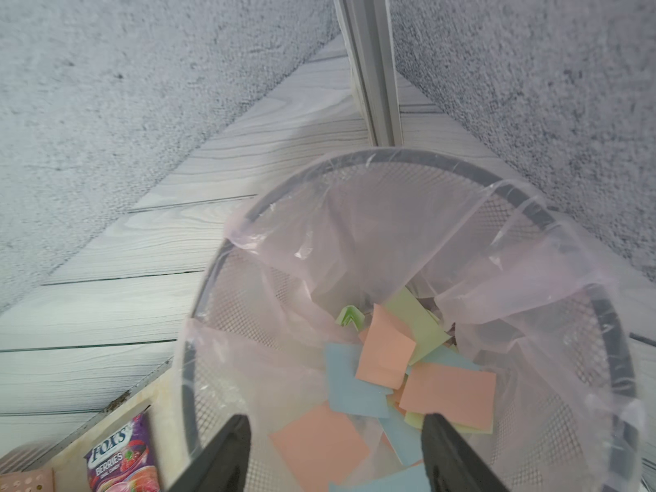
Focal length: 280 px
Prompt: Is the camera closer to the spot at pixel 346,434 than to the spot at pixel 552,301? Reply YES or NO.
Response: NO

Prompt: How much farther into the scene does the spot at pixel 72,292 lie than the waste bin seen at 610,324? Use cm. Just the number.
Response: 22.6

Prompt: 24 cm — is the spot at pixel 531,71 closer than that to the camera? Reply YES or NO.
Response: YES

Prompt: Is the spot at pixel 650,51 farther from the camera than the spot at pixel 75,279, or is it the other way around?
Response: spot at pixel 75,279

